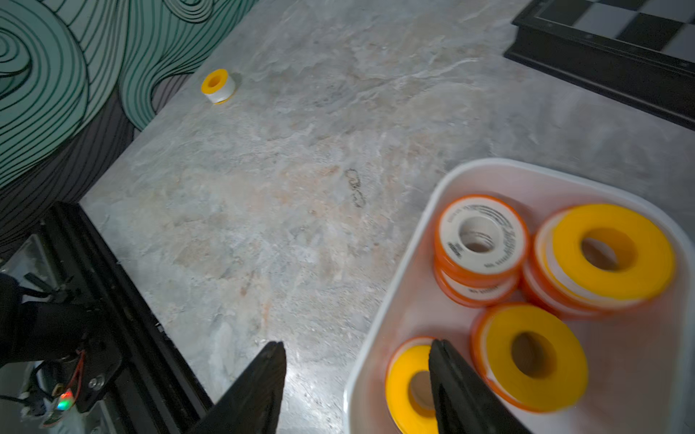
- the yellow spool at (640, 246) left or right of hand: right
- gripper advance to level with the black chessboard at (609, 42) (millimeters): 231
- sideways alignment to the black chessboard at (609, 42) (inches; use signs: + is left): -10
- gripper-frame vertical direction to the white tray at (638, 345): down
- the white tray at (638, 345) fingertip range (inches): 9
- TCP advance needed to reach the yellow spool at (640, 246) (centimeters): 7
